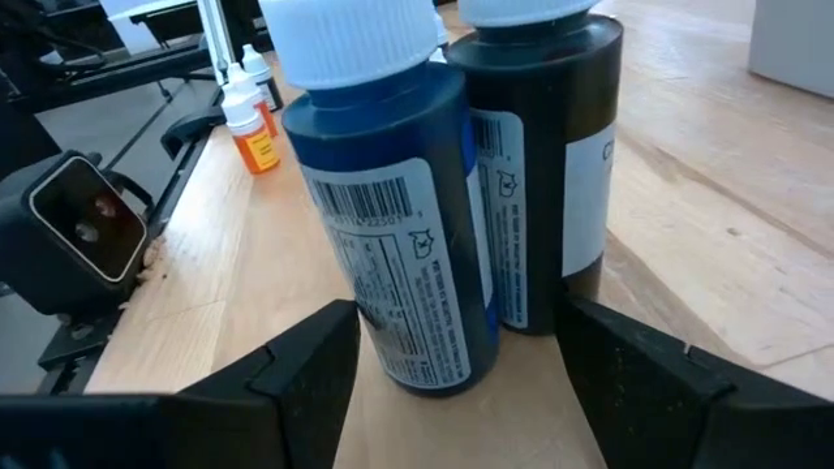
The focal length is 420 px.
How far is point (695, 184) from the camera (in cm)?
15.8
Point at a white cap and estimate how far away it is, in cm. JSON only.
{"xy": [348, 41], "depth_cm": 6.5}
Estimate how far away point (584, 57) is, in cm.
7.5
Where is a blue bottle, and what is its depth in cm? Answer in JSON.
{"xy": [378, 129], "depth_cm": 6.9}
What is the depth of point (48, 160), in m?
0.16
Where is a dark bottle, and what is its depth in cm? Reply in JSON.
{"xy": [537, 57], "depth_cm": 7.7}
